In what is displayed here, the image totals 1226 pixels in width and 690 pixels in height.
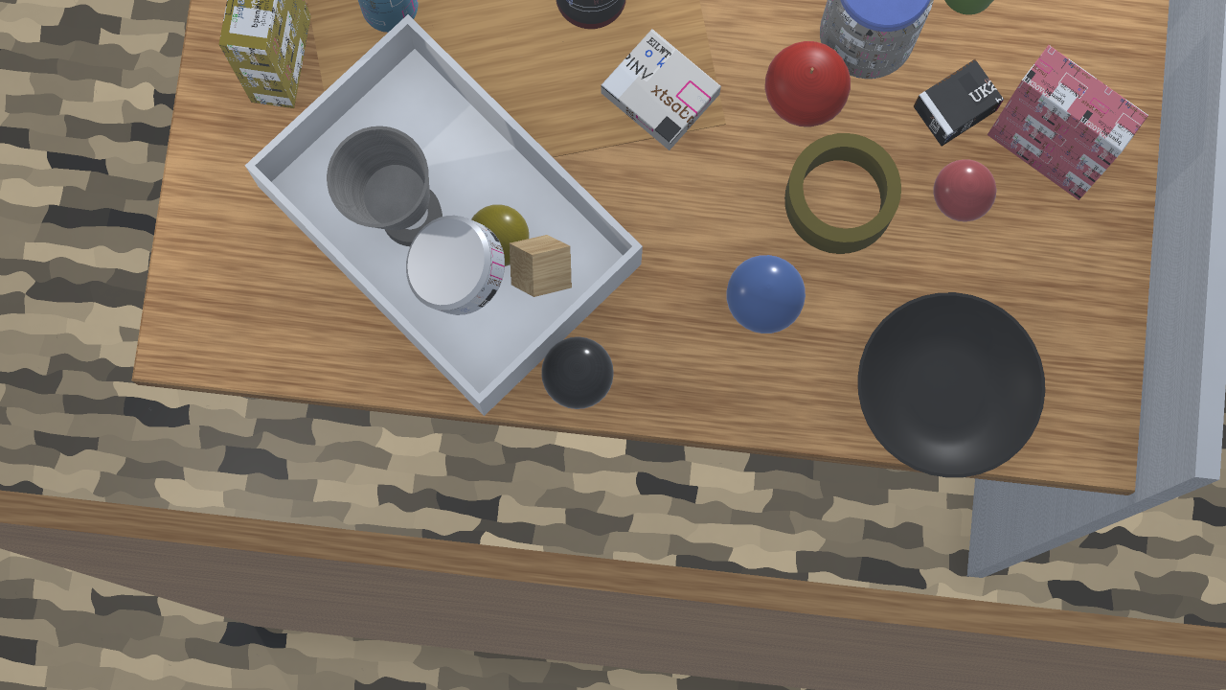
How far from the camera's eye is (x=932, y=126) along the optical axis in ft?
6.549

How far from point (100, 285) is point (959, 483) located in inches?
46.50

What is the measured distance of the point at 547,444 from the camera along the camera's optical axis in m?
2.880

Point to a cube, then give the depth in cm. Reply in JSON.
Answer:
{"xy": [540, 265], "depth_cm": 190.9}

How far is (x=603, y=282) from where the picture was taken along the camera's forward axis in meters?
1.905

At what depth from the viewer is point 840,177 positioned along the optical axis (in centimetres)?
200.2

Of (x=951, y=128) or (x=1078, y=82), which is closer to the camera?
(x=1078, y=82)

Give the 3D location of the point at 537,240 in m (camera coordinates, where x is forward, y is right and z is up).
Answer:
(1.938, -0.067, 0.094)

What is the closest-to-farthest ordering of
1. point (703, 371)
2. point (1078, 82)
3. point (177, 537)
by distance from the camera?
point (177, 537)
point (1078, 82)
point (703, 371)

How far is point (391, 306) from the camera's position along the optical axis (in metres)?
1.901

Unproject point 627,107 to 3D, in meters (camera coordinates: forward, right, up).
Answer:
(1.984, 0.014, 0.217)

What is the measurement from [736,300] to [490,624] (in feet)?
1.232

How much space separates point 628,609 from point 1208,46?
757 mm

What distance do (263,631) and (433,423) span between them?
13.81 inches

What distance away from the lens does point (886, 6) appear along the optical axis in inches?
73.97

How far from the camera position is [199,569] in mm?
1627

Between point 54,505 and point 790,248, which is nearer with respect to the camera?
point 54,505

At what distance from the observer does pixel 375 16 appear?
197.8 cm
